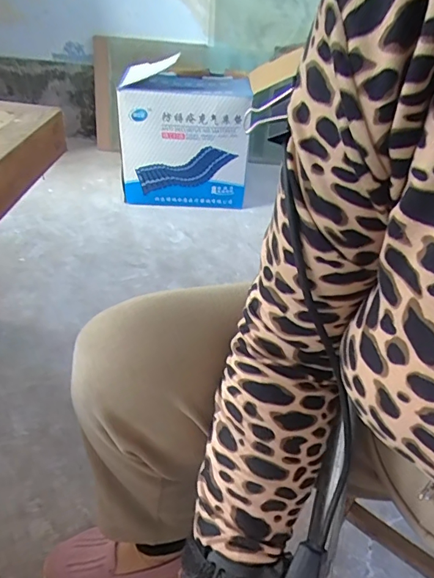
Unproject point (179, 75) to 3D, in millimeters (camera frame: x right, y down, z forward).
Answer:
(-116, -661, 1433)

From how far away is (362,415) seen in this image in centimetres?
27.4

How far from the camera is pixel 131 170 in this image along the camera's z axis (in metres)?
1.451

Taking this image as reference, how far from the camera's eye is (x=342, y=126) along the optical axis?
0.213 metres

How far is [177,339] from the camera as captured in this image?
359mm

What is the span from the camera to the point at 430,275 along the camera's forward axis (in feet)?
0.666

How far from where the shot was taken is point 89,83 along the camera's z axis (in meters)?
1.836

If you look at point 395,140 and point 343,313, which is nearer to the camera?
point 395,140

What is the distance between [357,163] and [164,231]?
3.942 feet

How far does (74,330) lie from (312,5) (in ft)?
4.377

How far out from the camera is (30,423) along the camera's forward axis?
850 millimetres

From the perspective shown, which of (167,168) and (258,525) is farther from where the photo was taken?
(167,168)

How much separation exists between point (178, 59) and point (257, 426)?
1377 mm

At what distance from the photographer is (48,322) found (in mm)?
1054

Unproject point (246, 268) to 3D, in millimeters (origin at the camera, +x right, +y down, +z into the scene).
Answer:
(78, -55, 1245)

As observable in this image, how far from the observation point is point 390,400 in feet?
0.794

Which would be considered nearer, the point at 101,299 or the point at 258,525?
the point at 258,525

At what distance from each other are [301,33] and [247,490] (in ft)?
5.398

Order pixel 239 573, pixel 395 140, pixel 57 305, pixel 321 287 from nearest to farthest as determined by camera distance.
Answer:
pixel 395 140, pixel 321 287, pixel 239 573, pixel 57 305

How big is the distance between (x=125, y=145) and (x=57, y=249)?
0.375 metres

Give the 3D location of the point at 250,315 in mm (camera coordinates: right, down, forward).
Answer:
(24, 19, 331)

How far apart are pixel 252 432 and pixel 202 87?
4.200 ft

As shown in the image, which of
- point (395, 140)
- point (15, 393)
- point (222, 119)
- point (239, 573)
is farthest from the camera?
point (222, 119)
